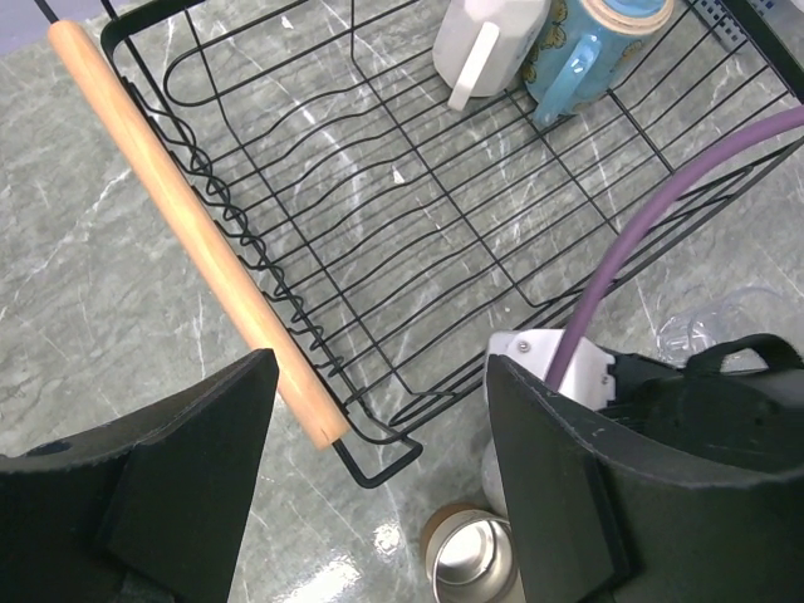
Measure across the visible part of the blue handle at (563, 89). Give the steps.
True size ≈ 8.7 cm
Opposite edges: (541, 126), (596, 36)
Apparent size = √((596 − 541)² + (126 − 36)²) = 105 px
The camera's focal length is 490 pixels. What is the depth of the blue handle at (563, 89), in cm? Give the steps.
Distance from the camera = focal length × true size / apparent size = 490 × 8.7 / 105 = 40.6 cm
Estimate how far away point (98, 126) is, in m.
0.44
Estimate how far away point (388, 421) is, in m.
0.42
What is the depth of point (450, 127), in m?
0.48
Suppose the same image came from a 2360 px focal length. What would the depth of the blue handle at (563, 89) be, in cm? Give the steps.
Distance from the camera = focal length × true size / apparent size = 2360 × 8.7 / 105 = 195.5 cm
